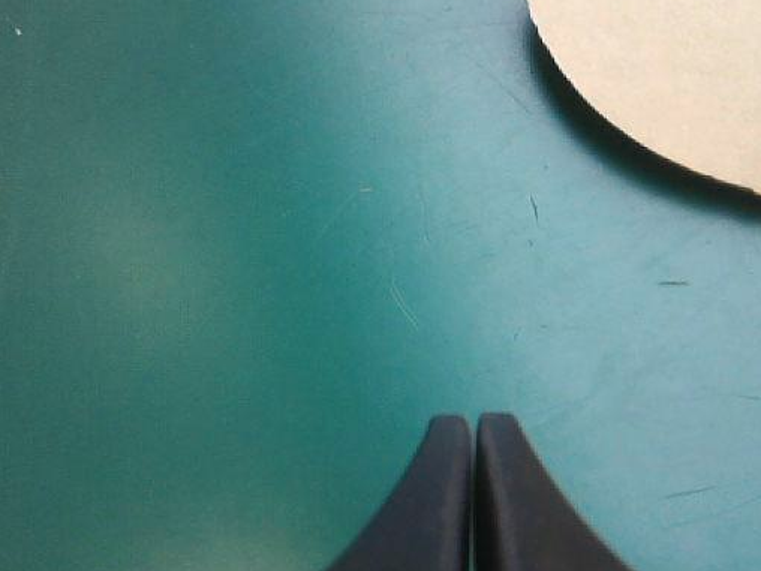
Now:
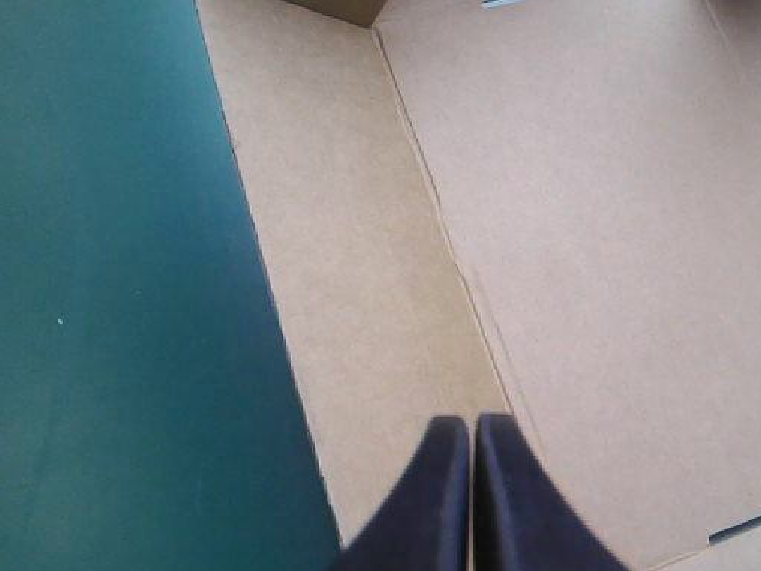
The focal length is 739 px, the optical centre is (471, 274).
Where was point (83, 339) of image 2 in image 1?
[47, 49]
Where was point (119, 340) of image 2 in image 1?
[90, 49]
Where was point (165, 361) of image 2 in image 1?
[148, 73]
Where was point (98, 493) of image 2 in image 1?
[84, 231]
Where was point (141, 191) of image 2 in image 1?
out of view
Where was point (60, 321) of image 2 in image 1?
[18, 29]
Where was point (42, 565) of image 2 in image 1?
[29, 313]
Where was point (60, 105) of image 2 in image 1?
out of view
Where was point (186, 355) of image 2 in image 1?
[173, 65]
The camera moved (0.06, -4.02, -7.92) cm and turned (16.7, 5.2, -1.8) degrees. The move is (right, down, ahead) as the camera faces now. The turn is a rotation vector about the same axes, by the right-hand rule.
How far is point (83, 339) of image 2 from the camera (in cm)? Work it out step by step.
Match in image 1: (47, 49)
Lens distortion: small
With the camera's turn undone = (47, 49) rotated by (-16.7, -5.2, 1.8) degrees = (-20, 251)
Shift in x = -20 − 83 = -103 px
Pixels from centre = -20 − 471 = -491 px
Depth = (focal length × move right − pixels from centre × move ahead) / shift = (739 × 0.06 − (-491) × (-7.92)) / (-103) = (44.34 − 3888.72) / (-103) = -3844.38 / (-103) = 37.3 cm
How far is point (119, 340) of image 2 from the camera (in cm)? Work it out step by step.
Match in image 1: (90, 49)
Lens distortion: small
With the camera's turn undone = (90, 49) rotated by (-16.7, -5.2, 1.8) degrees = (25, 253)
Shift in x = 25 − 119 = -94 px
Pixels from centre = 25 − 471 = -446 px
Depth = (focal length × move right − pixels from centre × move ahead) / shift = (739 × 0.06 − (-446) × (-7.92)) / (-94) = (44.34 − 3532.32) / (-94) = -3487.98 / (-94) = 37.1 cm
